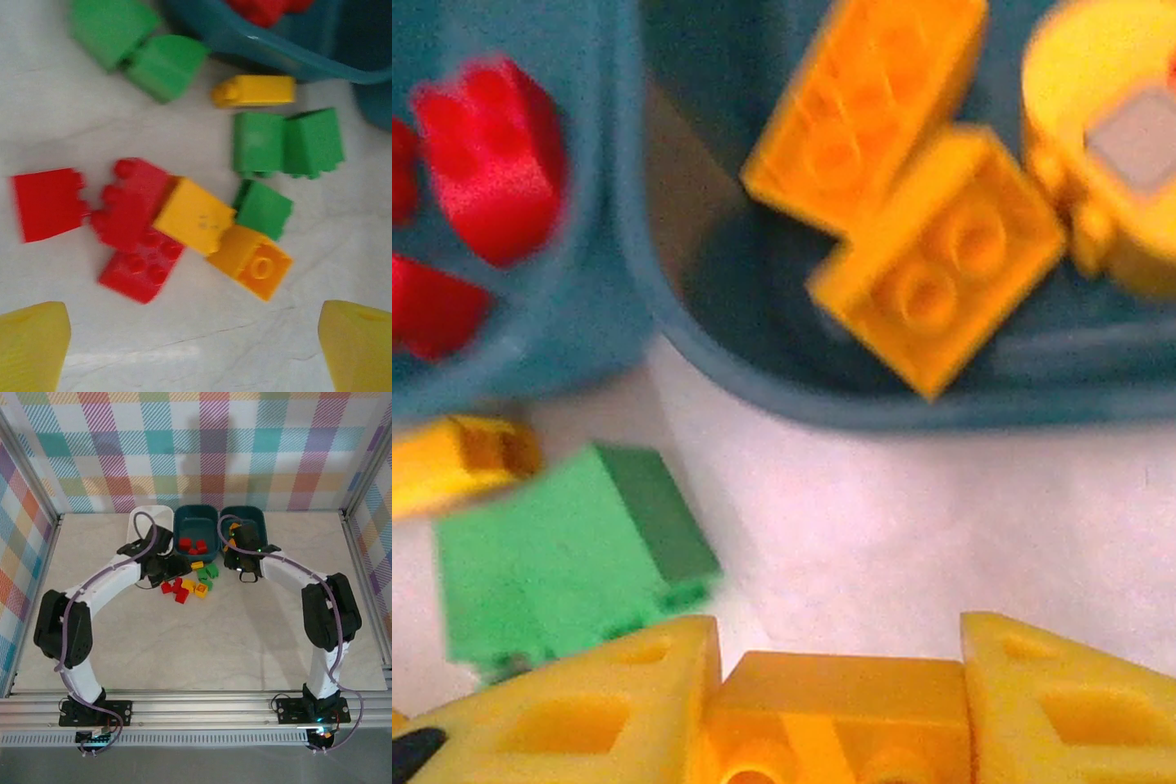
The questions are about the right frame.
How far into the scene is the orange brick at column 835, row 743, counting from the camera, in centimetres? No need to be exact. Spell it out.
eight centimetres
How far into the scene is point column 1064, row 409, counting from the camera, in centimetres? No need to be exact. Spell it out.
ten centimetres
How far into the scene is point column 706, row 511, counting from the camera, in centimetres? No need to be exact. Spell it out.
nineteen centimetres
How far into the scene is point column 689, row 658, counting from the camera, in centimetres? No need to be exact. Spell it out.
eight centimetres
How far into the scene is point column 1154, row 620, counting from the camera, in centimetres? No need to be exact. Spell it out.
fifteen centimetres
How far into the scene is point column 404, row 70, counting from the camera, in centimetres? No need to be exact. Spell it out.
twenty-four centimetres
